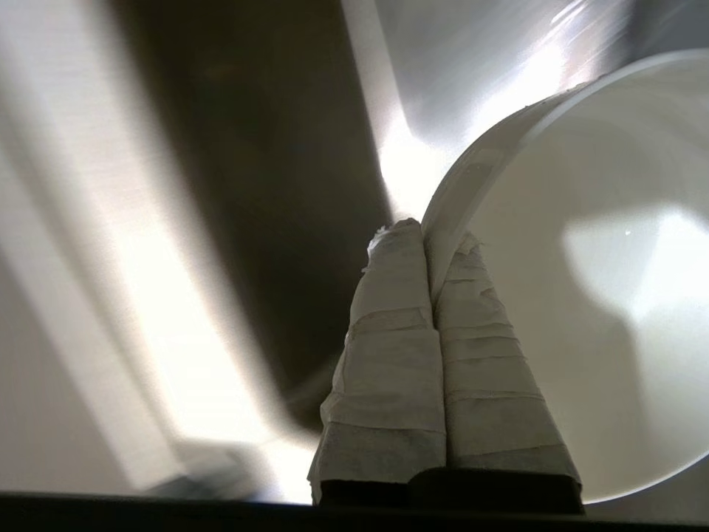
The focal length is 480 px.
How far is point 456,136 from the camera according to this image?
1.336 feet

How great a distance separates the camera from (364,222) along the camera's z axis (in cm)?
43.1

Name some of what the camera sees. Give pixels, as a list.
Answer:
- white bowl [642, 281]

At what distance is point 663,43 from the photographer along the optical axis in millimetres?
301

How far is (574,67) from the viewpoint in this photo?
1.106 feet

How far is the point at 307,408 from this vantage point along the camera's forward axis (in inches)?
15.64

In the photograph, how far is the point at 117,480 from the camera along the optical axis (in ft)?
1.52

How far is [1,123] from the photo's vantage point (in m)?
0.38

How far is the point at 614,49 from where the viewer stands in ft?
1.04
